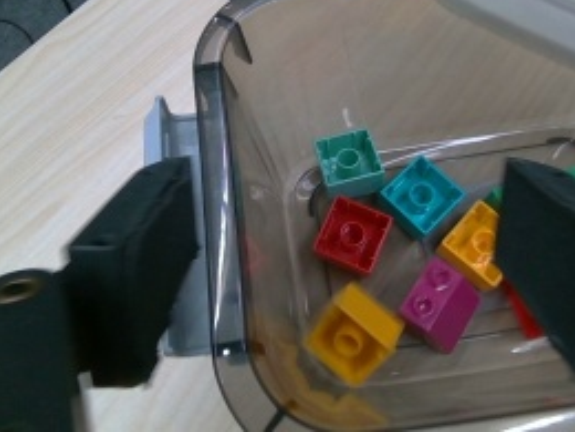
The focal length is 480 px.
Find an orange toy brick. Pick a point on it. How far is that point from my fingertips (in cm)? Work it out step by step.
Where the fingertips would meet: pixel (345, 198), depth ≈ 11.4 cm
Orange toy brick: pixel (352, 337), depth ≈ 22.3 cm
Ahead = object depth - fingertip depth = 22.3 - 11.4 = 10.9 cm
Right of the fingertips ≈ 1.3 cm
Down from the fingertips ≈ 7.2 cm
Distance = √(ahead² + right² + down²) = √(10.9² + 1.3² + 7.2²) = 13.1 cm
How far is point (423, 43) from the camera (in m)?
0.21
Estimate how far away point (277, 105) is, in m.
0.23
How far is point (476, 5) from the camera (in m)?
0.20
